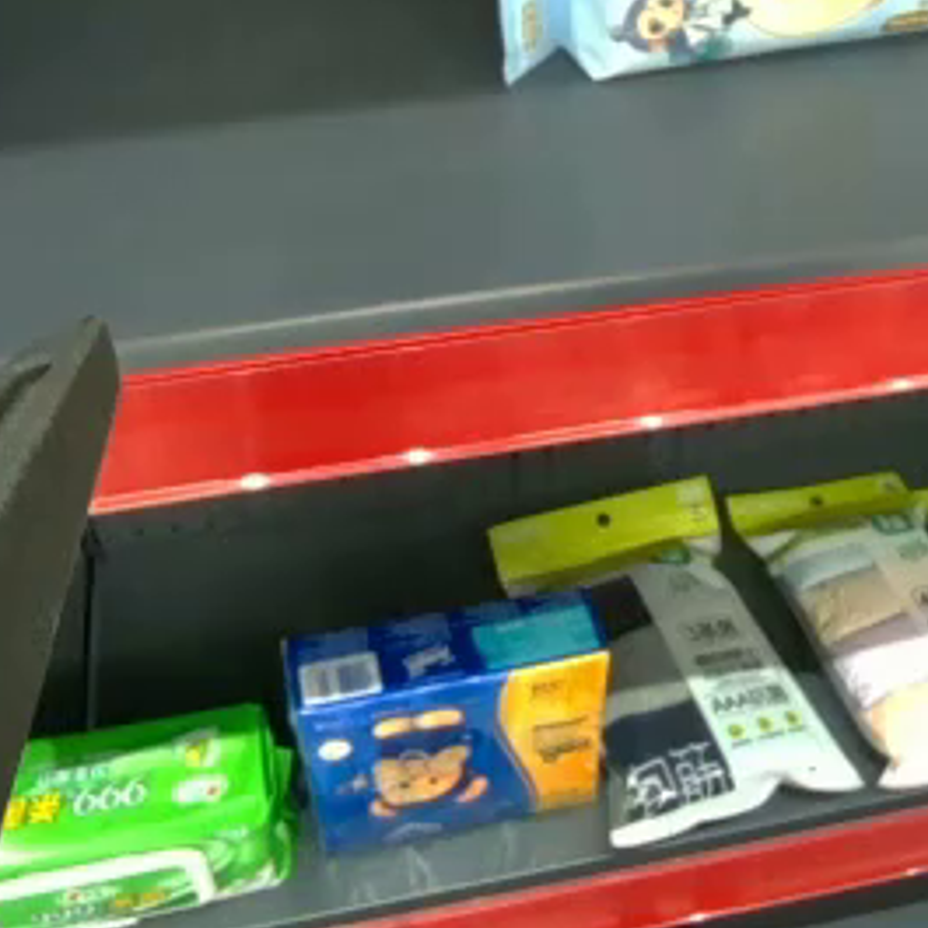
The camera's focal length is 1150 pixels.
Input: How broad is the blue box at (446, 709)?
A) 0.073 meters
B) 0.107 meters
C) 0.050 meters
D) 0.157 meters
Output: D
